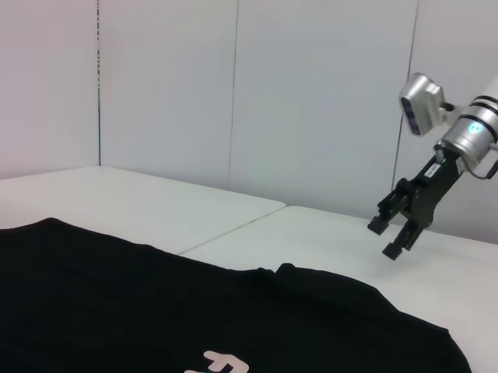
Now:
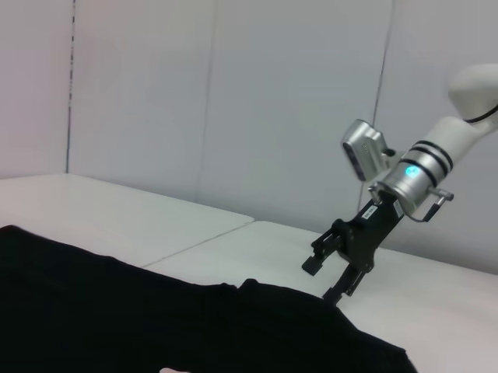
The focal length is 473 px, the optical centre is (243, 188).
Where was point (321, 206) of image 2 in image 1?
[354, 188]
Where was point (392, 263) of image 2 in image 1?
[430, 243]
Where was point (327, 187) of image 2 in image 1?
[359, 169]
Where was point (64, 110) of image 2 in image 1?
[93, 104]
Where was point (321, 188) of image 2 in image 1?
[353, 170]
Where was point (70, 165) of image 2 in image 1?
[102, 158]
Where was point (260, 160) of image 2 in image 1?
[289, 145]
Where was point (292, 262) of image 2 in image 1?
[327, 245]
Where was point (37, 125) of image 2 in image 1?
[69, 120]
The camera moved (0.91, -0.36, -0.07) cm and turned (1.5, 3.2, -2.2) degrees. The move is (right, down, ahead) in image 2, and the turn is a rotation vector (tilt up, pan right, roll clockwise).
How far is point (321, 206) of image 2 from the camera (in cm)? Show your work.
In image 1: (354, 188)
Lens distortion: small
With the camera's turn undone = (354, 188) rotated by (-1.5, -3.2, 2.2) degrees = (326, 204)
Parallax in x = 326 - 321 = 5 px, too small to triangulate
Depth by eye ≈ 94.4 cm
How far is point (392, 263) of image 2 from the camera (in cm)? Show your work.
In image 1: (430, 243)
Lens distortion: small
With the camera's turn undone = (430, 243) rotated by (-1.5, -3.2, 2.2) degrees = (398, 261)
Parallax in x = 398 - 392 = 6 px, too small to triangulate
Depth by eye ≈ 80.6 cm
